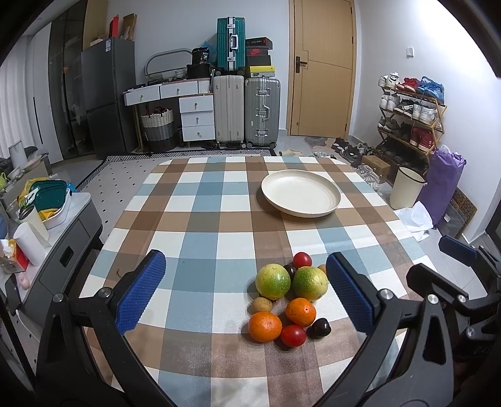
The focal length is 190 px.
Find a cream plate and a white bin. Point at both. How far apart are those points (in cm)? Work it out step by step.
Cream plate: pixel (301, 193), depth: about 46.8 cm
White bin: pixel (405, 192), depth: about 99.4 cm
Offset across the image: about 97.4 cm
Depth offset = 99.4 - 46.8 = 52.6 cm
Straight-line distance = sqrt(offset across the image^2 + depth offset^2) = sqrt(97.4^2 + 52.6^2) = 110.7 cm
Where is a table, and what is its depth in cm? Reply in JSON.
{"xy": [200, 225], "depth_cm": 37.7}
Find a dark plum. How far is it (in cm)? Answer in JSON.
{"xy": [320, 328], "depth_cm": 18.7}
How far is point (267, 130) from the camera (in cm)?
184.8
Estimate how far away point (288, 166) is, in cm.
61.3
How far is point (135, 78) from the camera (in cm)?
176.3
